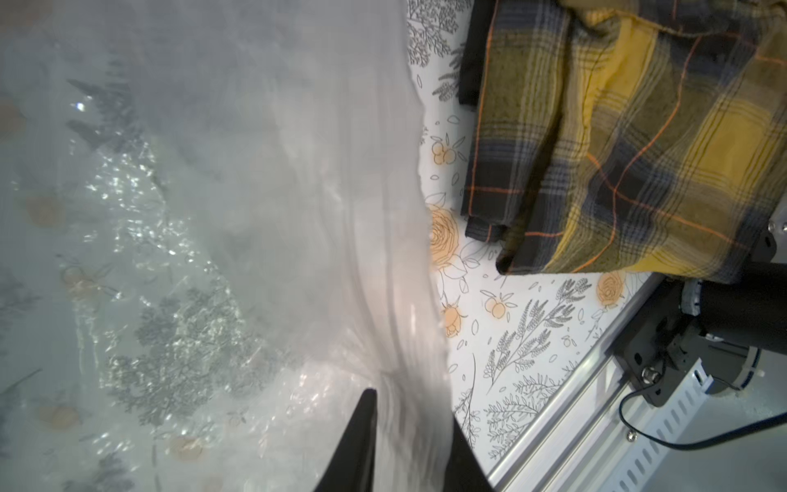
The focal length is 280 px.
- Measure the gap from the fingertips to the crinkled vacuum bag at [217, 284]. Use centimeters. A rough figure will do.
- approx. 12 cm
